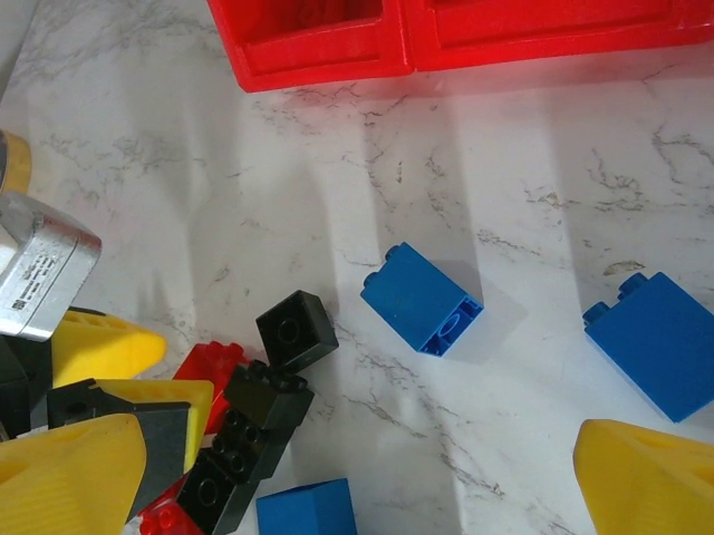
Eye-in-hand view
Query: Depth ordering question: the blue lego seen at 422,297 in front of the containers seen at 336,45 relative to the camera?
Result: yes
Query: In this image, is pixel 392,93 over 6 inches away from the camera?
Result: yes
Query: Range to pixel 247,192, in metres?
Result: About 0.296 metres.
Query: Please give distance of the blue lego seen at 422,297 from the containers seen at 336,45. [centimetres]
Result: Roughly 14.6 centimetres.
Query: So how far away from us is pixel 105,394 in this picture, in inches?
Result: The camera is 6.6 inches from pixel 105,394.
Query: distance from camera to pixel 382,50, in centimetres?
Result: I'd say 22.1 centimetres.
